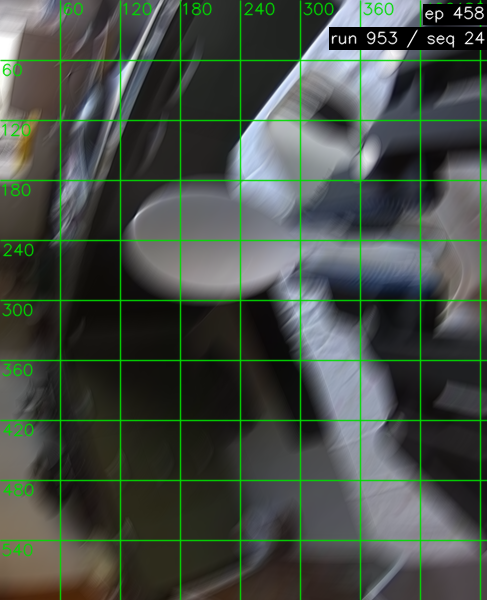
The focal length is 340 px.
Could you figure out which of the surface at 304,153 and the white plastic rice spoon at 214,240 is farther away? That would be the surface at 304,153.
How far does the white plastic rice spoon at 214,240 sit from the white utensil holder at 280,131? Roughly 119mm in a straight line.
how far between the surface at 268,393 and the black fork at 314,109 I get 1472mm.
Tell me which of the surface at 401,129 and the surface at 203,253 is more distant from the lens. Farther: the surface at 203,253
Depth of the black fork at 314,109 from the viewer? The depth is 177mm.
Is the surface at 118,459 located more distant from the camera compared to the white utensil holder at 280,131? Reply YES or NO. YES
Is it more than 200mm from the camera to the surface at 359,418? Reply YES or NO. YES
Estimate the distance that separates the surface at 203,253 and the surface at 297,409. approx 1401mm
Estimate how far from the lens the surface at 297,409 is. Roughly 1403mm.
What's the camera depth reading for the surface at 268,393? That's 1543mm.
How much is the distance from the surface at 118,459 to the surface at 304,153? The distance is about 1593mm.
